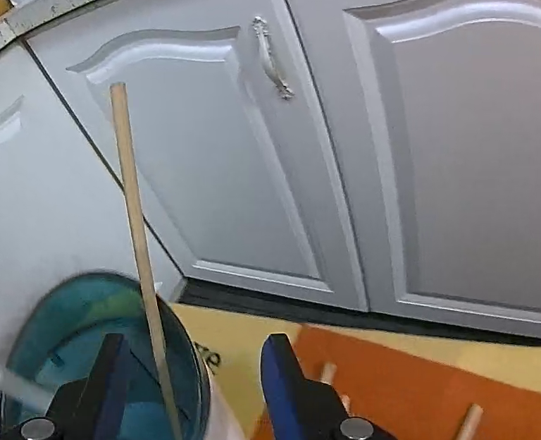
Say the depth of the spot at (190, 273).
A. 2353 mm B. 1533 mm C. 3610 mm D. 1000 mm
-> D
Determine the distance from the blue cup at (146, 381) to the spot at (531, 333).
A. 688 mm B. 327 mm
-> A
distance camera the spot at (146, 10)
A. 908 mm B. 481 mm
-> B
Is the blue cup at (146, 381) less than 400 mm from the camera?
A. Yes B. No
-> A
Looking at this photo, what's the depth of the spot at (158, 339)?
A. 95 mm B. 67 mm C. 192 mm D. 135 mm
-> C
